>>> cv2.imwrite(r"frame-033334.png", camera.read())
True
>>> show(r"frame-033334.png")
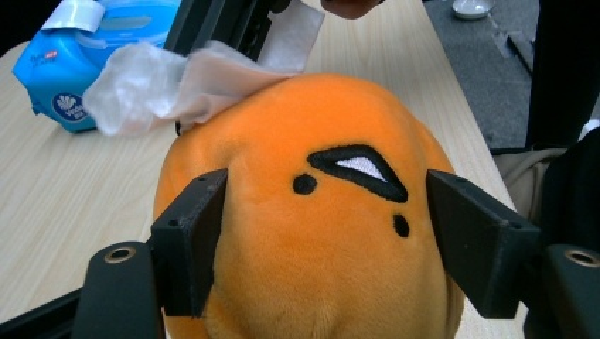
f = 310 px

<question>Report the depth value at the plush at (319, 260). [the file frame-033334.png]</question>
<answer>73 millimeters</answer>
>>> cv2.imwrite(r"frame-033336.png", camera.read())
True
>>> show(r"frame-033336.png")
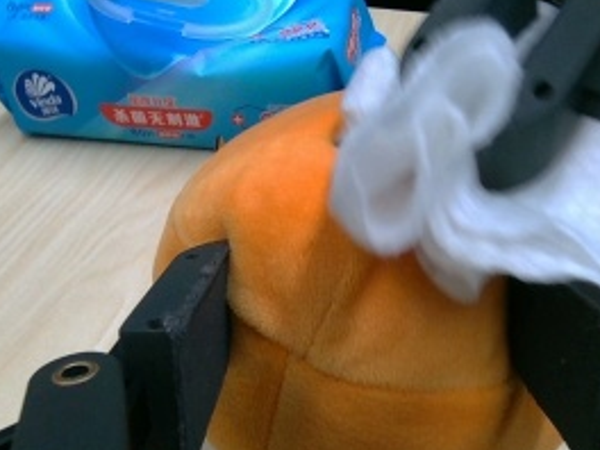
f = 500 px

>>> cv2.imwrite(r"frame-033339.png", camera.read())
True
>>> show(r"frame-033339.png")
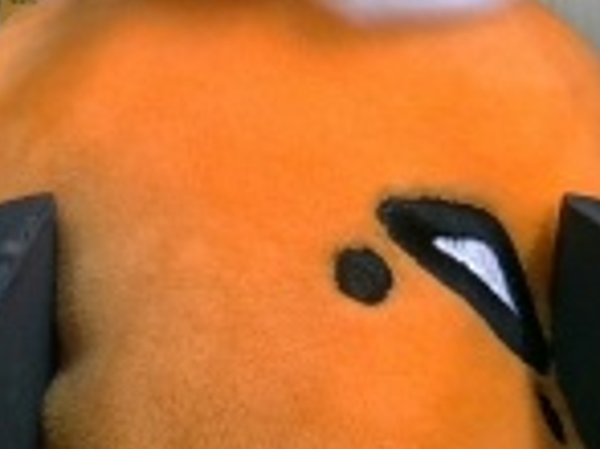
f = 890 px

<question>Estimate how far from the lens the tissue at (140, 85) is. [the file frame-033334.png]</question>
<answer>97 millimeters</answer>
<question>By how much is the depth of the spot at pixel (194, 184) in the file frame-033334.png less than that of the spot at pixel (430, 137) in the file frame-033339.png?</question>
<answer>21 millimeters</answer>
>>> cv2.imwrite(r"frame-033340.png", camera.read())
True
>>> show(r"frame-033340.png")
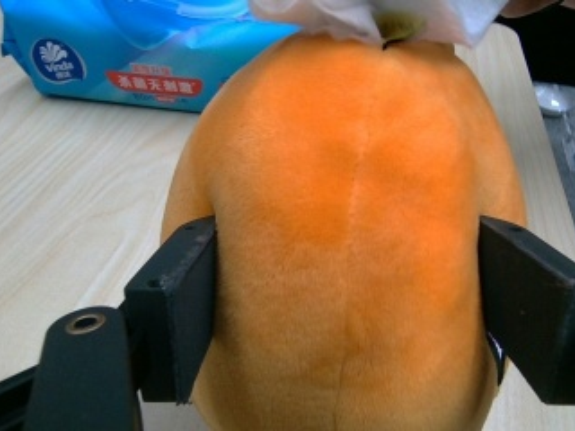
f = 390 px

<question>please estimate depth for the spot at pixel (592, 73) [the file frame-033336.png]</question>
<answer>77 millimeters</answer>
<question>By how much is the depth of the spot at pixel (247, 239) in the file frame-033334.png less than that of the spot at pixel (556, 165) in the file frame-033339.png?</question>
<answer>25 millimeters</answer>
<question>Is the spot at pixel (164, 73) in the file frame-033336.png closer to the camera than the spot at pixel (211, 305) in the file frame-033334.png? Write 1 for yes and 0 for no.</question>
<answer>0</answer>
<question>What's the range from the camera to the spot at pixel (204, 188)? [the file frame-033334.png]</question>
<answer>79 millimeters</answer>
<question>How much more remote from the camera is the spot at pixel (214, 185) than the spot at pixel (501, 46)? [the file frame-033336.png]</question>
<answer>34 millimeters</answer>
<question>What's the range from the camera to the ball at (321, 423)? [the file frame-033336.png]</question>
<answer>82 millimeters</answer>
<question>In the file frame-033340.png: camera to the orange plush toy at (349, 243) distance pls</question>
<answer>67 millimeters</answer>
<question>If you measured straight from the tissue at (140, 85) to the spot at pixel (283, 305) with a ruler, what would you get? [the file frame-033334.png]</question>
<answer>80 millimeters</answer>
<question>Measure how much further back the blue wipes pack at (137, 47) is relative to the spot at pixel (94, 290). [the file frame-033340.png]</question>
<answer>53 millimeters</answer>
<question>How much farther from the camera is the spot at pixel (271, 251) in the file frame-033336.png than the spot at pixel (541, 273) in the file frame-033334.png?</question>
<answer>22 millimeters</answer>
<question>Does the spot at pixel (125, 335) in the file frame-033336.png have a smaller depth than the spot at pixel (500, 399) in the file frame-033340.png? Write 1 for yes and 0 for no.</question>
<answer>1</answer>
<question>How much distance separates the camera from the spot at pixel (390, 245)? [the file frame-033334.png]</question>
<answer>77 millimeters</answer>
